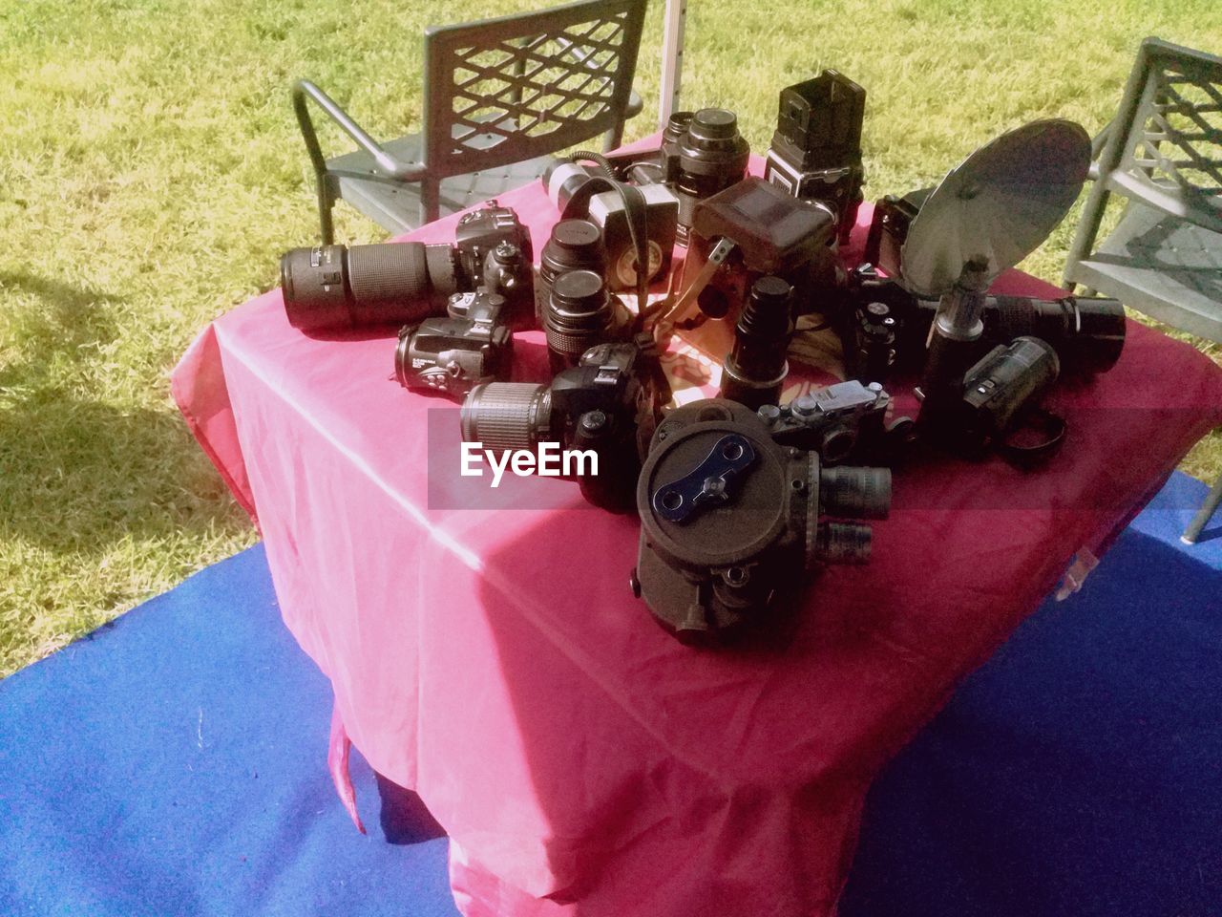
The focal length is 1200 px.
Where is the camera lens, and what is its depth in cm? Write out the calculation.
Pixel: (356, 285)
Opposite edges: (284, 288), (428, 282)
Size in the image = sqrt((428 - 284)**2 + (288 - 282)**2) = 144 px
Physical size ~ 15.0 cm
Distance = focal length * physical size / size in the image = 1200 * 15.0 / 144 = 125.0 cm
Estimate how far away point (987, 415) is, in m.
1.13
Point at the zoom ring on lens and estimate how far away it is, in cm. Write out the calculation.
Pixel: (388, 279)
Opposite edges: (352, 290), (428, 267)
Size in the image = sqrt((428 - 352)**2 + (290 - 267)**2) = 79 px
Physical size ~ 8.2 cm
Distance = focal length * physical size / size in the image = 1200 * 8.2 / 79 = 124.6 cm
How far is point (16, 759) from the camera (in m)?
1.46
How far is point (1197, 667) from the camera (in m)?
1.60
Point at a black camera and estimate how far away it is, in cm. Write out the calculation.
Pixel: (1003, 321)
Opposite edges: (845, 326), (1123, 330)
Size in the image = sqrt((1123 - 845)**2 + (330 - 326)**2) = 278 px
Physical size ~ 28.5 cm
Distance = focal length * physical size / size in the image = 1200 * 28.5 / 278 = 123.0 cm
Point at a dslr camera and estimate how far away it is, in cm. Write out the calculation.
Pixel: (412, 276)
Opposite edges: (284, 296), (532, 257)
Size in the image = sqrt((532 - 284)**2 + (296 - 257)**2) = 251 px
Physical size ~ 26.0 cm
Distance = focal length * physical size / size in the image = 1200 * 26.0 / 251 = 124.3 cm
